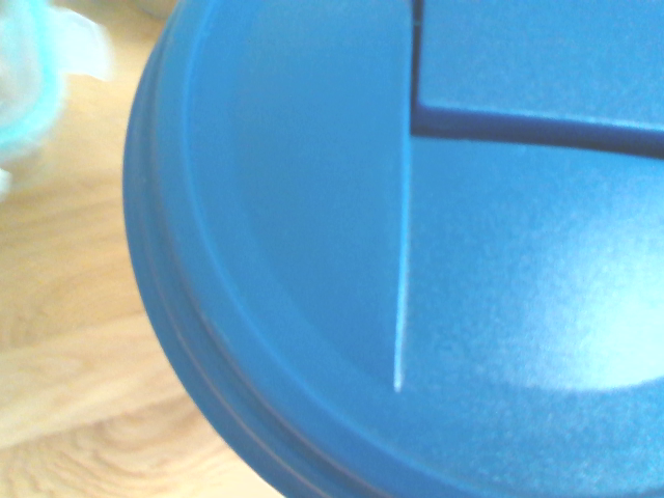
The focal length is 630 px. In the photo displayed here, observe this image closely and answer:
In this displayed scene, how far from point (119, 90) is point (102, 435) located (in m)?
0.228

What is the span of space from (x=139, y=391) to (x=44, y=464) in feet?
0.177

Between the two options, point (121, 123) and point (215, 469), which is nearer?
point (215, 469)

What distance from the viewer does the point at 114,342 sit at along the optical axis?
1.117ft

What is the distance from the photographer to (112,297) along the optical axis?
354mm

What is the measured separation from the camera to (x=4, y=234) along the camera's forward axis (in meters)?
0.365

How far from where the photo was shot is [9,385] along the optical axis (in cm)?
32.3

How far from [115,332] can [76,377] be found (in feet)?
0.097

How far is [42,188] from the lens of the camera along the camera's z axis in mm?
382

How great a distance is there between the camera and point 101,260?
364 mm

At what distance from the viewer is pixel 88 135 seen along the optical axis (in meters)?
0.404

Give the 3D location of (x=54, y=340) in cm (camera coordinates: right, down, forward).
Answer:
(-14.8, 5.2, 33.8)

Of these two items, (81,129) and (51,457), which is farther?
(81,129)

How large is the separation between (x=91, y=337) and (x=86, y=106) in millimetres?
161

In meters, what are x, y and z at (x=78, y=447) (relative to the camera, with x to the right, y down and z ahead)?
(-0.125, 0.100, 0.312)

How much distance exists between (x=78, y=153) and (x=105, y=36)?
0.327ft

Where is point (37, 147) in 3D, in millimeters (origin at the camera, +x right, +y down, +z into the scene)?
(-184, -59, 395)

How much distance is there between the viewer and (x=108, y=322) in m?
0.346

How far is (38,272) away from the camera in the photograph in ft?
1.167

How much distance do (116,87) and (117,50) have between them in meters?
0.033

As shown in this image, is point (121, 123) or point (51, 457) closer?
point (51, 457)
